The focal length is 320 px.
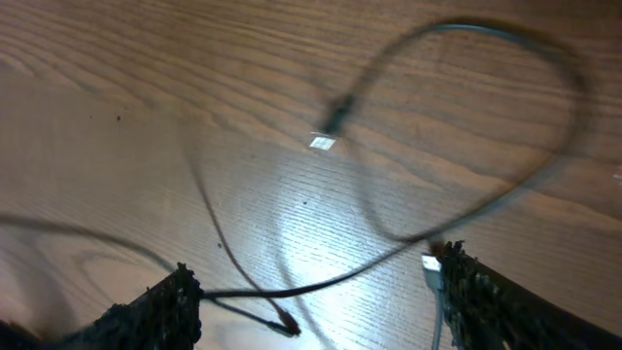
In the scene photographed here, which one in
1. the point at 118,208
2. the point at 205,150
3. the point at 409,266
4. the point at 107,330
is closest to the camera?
the point at 107,330

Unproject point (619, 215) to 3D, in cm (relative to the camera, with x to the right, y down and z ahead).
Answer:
(20.8, 2.8, 20.9)

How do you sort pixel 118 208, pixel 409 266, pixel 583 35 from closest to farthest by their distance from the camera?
pixel 583 35 < pixel 409 266 < pixel 118 208

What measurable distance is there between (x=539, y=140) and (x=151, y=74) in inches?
13.11

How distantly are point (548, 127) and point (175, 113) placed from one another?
1.008 ft

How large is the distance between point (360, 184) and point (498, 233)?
10.9 centimetres

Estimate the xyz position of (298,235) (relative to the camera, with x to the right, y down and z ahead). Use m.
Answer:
(-0.008, 0.057, 0.288)

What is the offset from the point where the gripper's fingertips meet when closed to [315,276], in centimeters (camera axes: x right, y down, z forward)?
(0.7, 6.0, 19.6)

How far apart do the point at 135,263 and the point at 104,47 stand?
0.237 metres

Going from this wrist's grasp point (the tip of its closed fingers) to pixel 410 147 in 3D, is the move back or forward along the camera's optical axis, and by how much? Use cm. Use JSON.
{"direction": "forward", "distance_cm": 14.8}

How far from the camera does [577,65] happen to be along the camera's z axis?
0.659 ft

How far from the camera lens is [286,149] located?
27.5 centimetres

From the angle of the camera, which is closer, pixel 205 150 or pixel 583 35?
pixel 583 35

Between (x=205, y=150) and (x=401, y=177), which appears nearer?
(x=401, y=177)

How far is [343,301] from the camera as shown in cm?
28.6

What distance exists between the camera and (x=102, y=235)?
0.370 metres

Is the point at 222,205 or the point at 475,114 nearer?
the point at 475,114

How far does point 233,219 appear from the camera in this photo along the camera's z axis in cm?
30.7

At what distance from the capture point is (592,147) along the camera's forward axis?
0.206m

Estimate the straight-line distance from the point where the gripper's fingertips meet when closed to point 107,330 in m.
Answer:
0.052

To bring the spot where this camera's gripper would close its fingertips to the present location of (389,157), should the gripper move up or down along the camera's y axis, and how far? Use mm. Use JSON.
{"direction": "up", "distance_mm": 47}

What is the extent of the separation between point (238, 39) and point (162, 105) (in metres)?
0.103

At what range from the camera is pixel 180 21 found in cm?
28.5

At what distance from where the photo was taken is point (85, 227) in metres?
0.377

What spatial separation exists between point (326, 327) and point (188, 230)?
6.63 inches

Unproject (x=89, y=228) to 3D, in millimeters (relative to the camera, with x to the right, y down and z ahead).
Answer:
(-262, 67, 375)

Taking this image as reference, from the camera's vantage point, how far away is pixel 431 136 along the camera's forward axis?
0.775 ft
